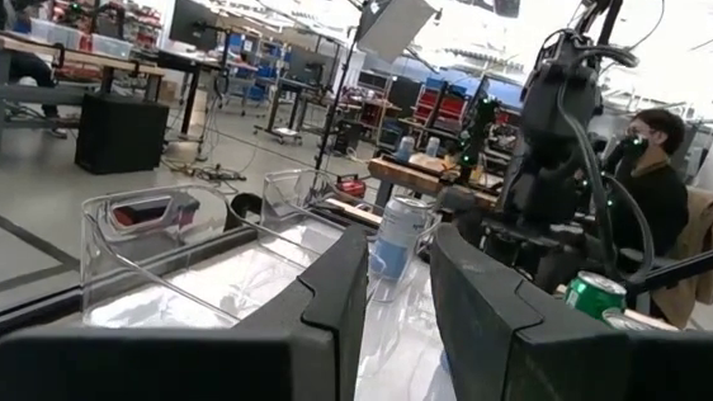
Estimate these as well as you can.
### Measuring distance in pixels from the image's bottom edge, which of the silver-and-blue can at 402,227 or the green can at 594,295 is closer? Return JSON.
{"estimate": "the green can"}

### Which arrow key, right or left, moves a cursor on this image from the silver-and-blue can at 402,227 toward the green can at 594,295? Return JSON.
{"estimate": "right"}

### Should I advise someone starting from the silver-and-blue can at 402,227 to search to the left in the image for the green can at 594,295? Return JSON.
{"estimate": "no"}

